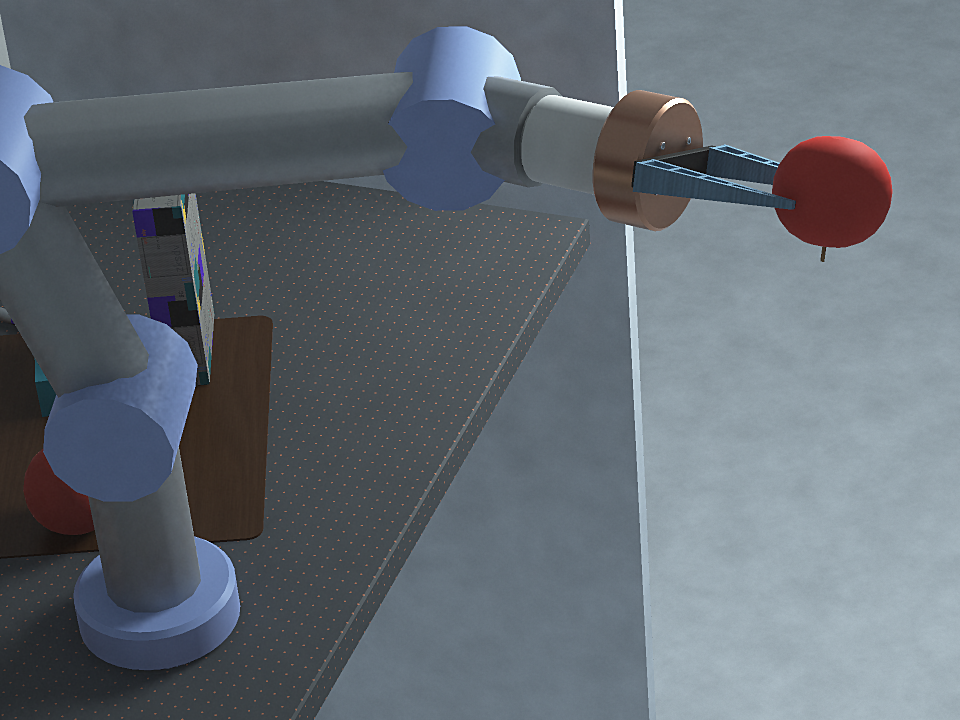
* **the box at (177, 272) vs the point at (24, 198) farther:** the box at (177, 272)
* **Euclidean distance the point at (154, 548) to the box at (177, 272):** 0.30 meters
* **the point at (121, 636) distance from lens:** 1.91 meters
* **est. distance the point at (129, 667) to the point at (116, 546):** 0.09 meters
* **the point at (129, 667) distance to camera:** 1.92 meters
